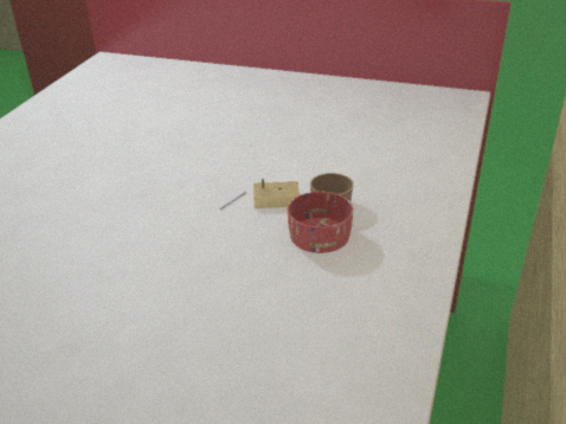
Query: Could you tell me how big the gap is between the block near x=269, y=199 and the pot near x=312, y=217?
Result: 4 centimeters.
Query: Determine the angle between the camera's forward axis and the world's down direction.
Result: 57°.
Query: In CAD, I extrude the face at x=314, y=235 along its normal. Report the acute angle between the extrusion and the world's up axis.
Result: 88°.
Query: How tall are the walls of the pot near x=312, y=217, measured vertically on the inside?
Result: 5 centimeters.
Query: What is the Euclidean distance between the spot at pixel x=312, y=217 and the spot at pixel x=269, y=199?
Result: 9 centimeters.
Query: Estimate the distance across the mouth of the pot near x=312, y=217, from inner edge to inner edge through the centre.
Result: 10 centimeters.
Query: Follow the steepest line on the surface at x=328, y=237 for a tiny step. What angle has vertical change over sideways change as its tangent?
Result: 87°.
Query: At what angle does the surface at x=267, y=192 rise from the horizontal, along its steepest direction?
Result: 3°.
